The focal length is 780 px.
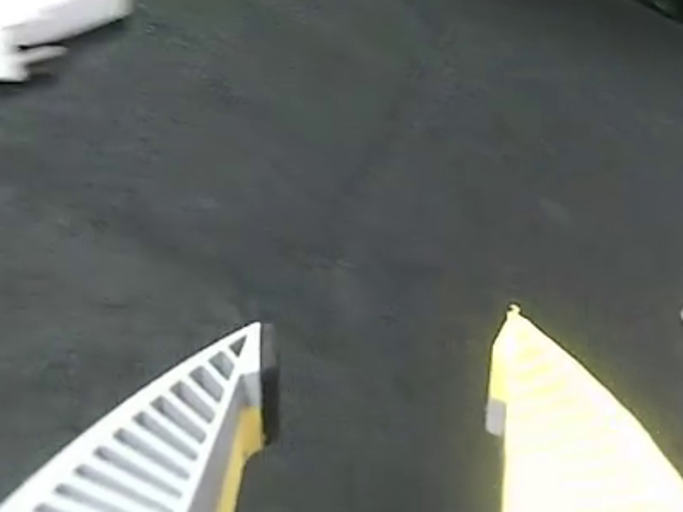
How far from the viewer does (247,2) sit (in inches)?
11.94

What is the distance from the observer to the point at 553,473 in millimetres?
96

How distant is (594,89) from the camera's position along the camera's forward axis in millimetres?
336

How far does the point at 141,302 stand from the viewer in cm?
21.3

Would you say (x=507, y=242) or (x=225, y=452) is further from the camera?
(x=507, y=242)

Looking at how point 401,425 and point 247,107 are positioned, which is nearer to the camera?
point 401,425

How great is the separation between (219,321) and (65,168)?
68 mm

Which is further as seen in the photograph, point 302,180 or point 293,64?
point 293,64

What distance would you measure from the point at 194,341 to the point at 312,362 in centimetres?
3.3

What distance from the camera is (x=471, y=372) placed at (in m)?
0.232

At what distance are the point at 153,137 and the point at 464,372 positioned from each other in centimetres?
12.2

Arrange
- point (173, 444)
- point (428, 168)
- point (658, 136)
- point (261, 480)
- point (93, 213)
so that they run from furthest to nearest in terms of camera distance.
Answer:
point (658, 136)
point (428, 168)
point (93, 213)
point (261, 480)
point (173, 444)

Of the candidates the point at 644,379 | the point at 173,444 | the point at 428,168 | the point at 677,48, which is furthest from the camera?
the point at 677,48

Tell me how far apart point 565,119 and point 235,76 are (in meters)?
0.137

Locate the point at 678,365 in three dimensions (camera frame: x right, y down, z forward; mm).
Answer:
(108, 35, 258)

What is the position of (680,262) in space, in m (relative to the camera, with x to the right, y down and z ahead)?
(0.122, 0.002, 0.287)

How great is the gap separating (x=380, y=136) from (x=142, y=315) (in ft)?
0.376

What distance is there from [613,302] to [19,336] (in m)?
0.185

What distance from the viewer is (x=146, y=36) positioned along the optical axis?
0.902 ft

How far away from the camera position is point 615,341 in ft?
0.839

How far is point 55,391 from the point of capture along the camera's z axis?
193mm

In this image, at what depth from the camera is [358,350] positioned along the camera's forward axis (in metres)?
0.225

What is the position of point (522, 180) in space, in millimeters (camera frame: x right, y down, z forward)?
(67, -28, 288)
